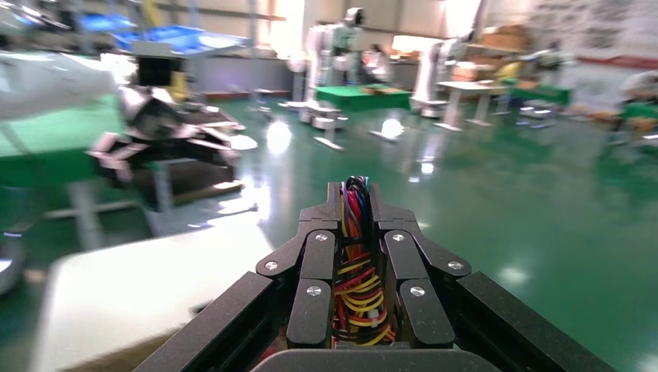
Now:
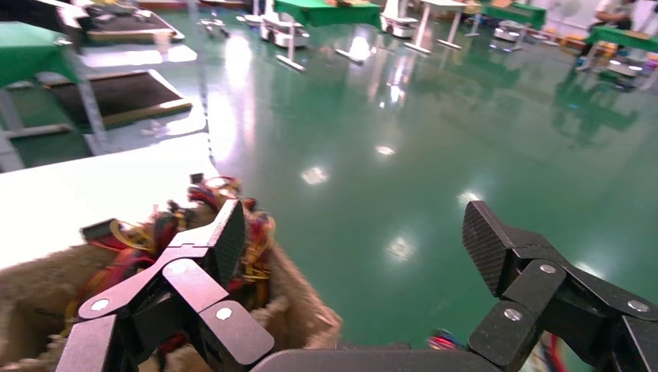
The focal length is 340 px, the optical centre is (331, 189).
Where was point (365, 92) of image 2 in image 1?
[399, 169]
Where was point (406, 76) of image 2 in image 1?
[438, 153]
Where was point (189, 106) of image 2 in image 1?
[241, 187]
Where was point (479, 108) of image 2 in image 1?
[513, 183]
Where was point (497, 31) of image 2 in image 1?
[524, 110]
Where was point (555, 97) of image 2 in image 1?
[591, 170]
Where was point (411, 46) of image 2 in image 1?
[441, 126]
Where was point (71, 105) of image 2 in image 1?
[144, 186]
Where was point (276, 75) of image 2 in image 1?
[315, 154]
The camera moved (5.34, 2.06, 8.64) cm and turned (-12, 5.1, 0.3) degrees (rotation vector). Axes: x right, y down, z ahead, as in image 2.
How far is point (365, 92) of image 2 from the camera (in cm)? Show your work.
In image 1: (399, 169)
Lens distortion: small
Corrected for the turn = (399, 169) rotated by (12, -5.1, -0.3) degrees = (369, 96)
Shift in x = 369 - 365 = 4 px, too small to triangulate
Estimated depth ≈ 320.6 cm
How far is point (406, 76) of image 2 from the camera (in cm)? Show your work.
In image 1: (438, 153)
Lens distortion: small
Corrected for the turn = (438, 153) rotated by (12, -5.1, -0.3) degrees = (409, 80)
Shift in y = 80 - 76 = 4 px, too small to triangulate
Estimated depth ≈ 372.4 cm
